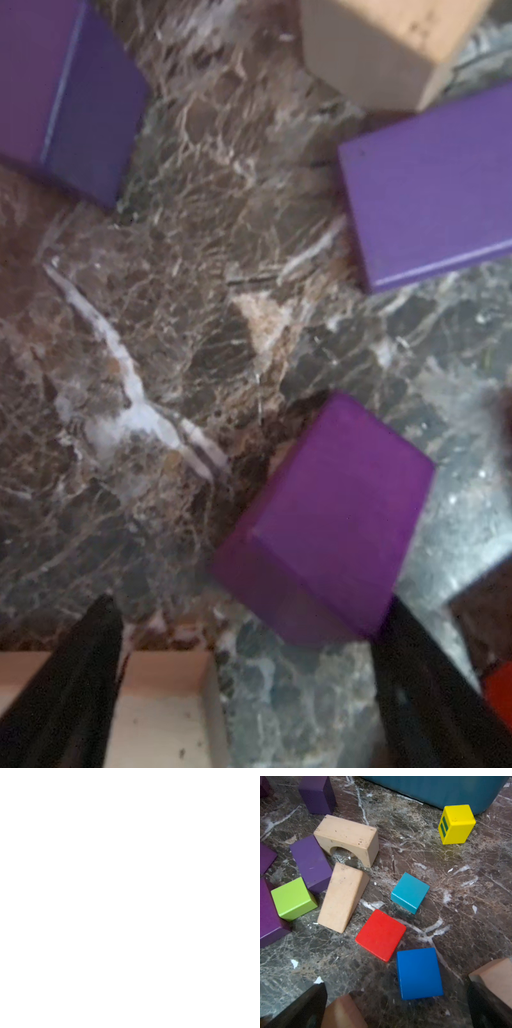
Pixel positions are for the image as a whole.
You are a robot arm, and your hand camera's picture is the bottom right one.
**Question:** does the gripper need to shift left to line up with the blue cube @ (x=419, y=973)
Yes or no?
**Answer:** no

**Question:** Ignoring left-right and up-down, how far ahead of the fingers along the approach axis is the blue cube @ (x=419, y=973)?
**Answer:** I'd say 1.0 cm.

